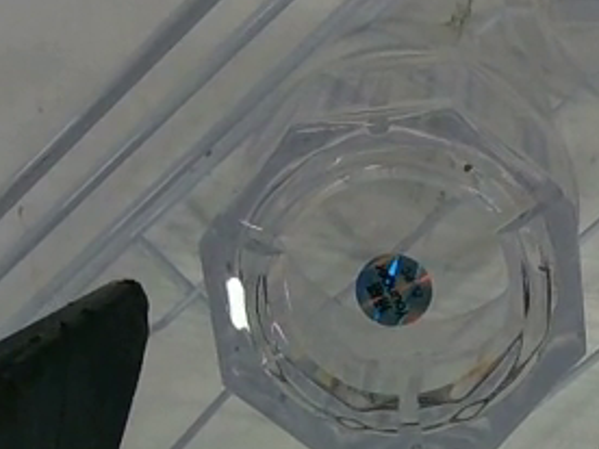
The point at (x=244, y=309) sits 14.6 cm from the camera.
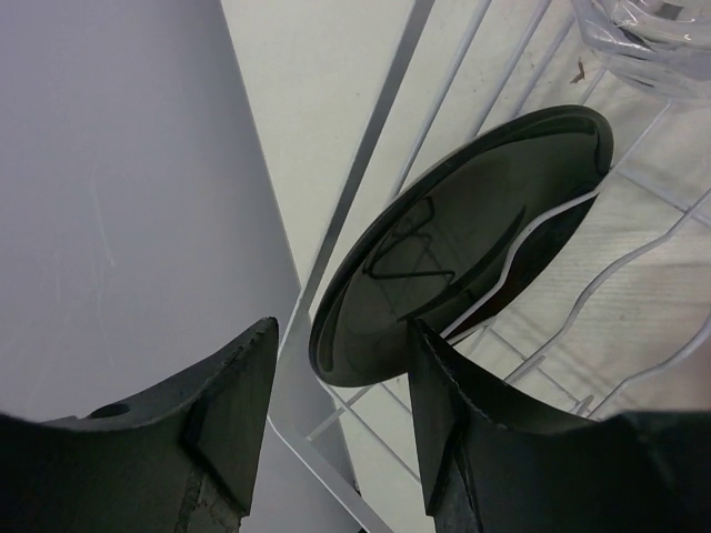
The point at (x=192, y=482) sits 6.6 cm from the camera.
